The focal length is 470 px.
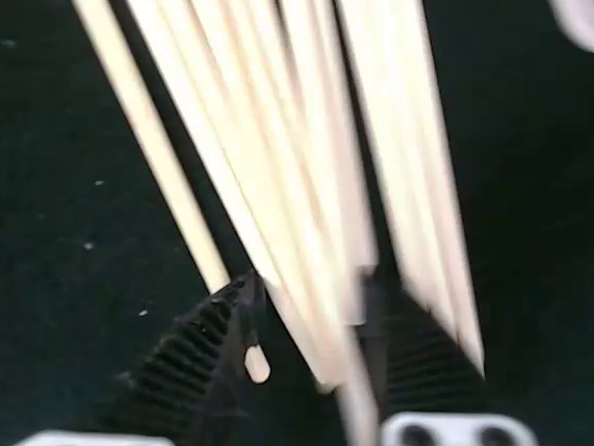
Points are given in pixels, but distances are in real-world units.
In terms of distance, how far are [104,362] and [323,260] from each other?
0.205ft

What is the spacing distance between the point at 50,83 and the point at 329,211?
6.7 centimetres

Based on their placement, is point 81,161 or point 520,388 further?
point 520,388

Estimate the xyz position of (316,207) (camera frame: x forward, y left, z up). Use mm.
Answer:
(113, -5, 4)

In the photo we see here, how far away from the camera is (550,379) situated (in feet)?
0.47

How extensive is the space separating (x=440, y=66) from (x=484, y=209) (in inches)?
1.51

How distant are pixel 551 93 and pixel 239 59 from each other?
74 millimetres

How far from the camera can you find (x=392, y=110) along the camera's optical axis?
0.11 m

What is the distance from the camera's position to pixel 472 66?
10.9cm

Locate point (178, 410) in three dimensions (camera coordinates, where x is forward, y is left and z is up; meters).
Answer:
(0.087, 0.022, -0.034)

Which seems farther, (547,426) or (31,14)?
(547,426)

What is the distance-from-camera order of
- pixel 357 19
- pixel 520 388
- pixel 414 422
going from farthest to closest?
1. pixel 520 388
2. pixel 357 19
3. pixel 414 422

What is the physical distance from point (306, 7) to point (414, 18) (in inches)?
0.93

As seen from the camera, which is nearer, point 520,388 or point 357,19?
point 357,19

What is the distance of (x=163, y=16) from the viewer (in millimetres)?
97

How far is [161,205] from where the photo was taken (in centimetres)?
11.2

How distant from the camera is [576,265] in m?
0.13

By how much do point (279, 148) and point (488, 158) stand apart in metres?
0.05

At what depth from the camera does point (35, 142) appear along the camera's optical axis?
10.4 cm

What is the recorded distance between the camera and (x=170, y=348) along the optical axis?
0.10 metres

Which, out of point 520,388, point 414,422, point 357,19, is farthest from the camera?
point 520,388

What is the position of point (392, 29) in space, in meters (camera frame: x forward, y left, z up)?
(0.102, -0.021, 0.041)

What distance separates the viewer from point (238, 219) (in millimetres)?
113
